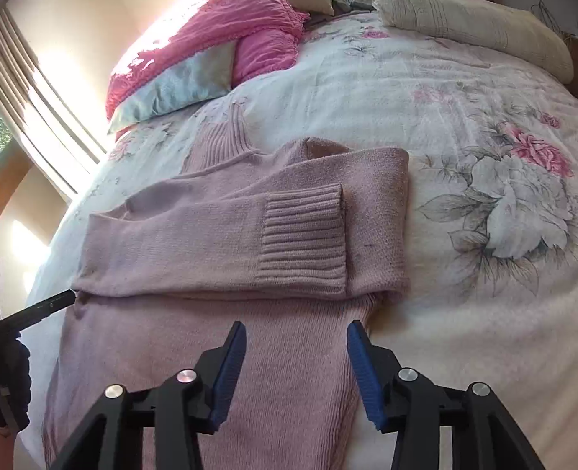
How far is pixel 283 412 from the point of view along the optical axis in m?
0.145

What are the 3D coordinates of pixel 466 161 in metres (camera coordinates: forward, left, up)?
(0.220, -0.189, 0.085)

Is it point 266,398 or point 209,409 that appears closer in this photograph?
point 209,409

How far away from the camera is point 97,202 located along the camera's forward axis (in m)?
0.444

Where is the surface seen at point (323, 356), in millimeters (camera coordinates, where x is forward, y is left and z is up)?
(159, -23, -81)

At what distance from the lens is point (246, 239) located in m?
0.234

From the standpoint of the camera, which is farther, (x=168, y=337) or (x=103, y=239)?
(x=103, y=239)

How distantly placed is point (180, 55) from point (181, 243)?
624 millimetres

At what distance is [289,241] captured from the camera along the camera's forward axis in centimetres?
21.6

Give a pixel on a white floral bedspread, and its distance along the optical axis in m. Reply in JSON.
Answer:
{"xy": [484, 193], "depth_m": 0.194}

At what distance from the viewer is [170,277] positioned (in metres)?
0.243

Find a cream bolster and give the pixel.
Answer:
[471,29]

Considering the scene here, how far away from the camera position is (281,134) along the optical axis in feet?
1.136

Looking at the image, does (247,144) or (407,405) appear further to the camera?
(247,144)

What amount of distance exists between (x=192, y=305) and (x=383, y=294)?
17.2 centimetres

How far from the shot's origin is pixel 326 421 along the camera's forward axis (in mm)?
127

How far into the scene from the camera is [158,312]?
0.236 metres

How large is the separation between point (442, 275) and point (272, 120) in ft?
1.062

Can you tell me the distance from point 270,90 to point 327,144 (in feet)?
0.764
